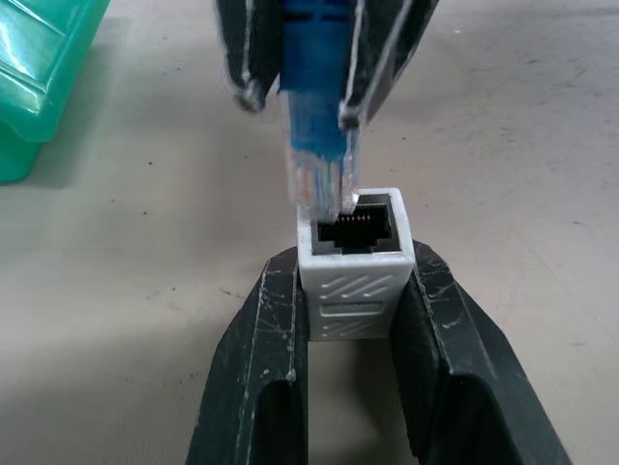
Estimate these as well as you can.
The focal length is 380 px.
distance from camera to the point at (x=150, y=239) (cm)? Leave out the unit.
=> 11
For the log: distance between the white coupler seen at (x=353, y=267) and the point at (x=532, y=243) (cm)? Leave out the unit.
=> 6
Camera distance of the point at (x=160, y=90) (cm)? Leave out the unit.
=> 15
